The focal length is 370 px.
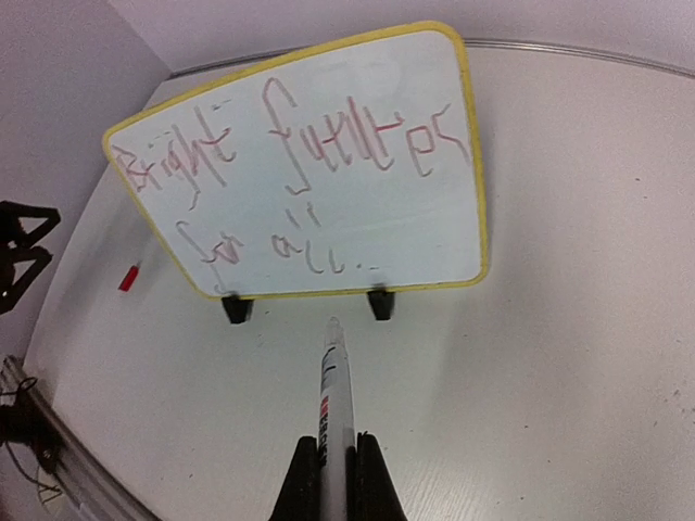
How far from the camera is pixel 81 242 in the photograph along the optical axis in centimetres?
59.7

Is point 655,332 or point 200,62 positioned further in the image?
point 200,62

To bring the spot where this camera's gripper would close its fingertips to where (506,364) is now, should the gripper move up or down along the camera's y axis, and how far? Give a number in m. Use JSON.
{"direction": "down", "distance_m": 0.036}

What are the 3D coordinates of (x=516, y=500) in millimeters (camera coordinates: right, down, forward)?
(143, 194, 236)

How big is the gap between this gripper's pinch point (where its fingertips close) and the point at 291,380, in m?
0.266

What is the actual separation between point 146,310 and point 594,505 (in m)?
0.546

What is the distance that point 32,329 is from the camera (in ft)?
1.892

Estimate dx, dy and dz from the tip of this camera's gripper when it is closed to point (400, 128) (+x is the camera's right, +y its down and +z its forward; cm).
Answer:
(3.5, -13.2, 12.4)

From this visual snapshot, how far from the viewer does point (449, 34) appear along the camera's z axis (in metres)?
0.170

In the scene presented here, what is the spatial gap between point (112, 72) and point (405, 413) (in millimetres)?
853

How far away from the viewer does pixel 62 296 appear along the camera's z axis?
562 millimetres

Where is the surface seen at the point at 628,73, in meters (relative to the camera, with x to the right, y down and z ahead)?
(0.373, -0.242, 0.340)

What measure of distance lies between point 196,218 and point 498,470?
0.335m

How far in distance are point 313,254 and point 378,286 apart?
63mm

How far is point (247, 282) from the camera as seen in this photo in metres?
0.363

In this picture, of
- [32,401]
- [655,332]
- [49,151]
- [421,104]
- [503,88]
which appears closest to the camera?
[421,104]

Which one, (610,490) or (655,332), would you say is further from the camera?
(655,332)

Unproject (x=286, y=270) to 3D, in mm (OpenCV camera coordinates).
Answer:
(-48, 9, 337)

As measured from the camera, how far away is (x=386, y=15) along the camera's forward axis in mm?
491

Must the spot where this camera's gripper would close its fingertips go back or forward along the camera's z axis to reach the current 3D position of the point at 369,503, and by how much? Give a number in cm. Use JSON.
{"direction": "back", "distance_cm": 3.2}

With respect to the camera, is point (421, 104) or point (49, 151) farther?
point (49, 151)

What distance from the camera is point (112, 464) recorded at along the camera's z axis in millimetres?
383

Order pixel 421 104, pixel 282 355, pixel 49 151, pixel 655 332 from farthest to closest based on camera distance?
pixel 49 151
pixel 282 355
pixel 655 332
pixel 421 104

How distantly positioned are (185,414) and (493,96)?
51.9 centimetres

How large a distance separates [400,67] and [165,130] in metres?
0.176

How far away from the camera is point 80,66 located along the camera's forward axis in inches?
22.65

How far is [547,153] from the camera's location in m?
0.343
